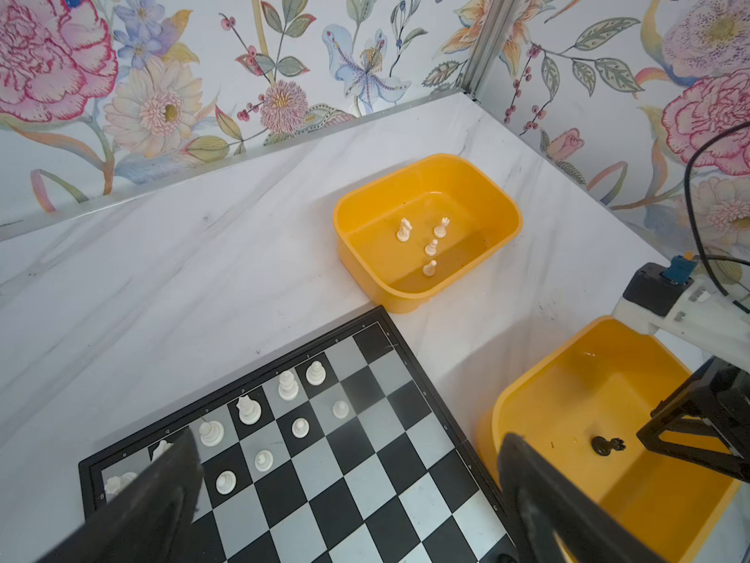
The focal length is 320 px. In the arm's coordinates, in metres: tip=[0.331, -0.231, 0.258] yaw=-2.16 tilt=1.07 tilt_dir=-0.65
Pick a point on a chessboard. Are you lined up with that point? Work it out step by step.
Chessboard: at (377, 489)
Where the gripper would land if it went straight down: (318, 488)
Offset right in the image ≈ 0.053 m
Offset up in the image ≈ 0.000 m
Image right, in the arm's axes = (cos(yaw), sin(yaw)) = (cos(-2.16), sin(-2.16)) = (-0.556, -0.831)
Image up, in the arm's axes = (-sin(yaw), cos(yaw)) = (0.831, -0.556)
Move = offset right × image right + offset up × image up = 0.053 × (-0.556, -0.831) + 0.000 × (0.831, -0.556) = (-0.029, -0.044) m
New position = tip + move = (0.331, -0.231) + (-0.029, -0.044) = (0.302, -0.275) m
Length of the move = √((-0.029)² + (-0.044)²) = 0.053 m
Lined up (within 0.02 m)? 0.053 ≥ 0.02, so no
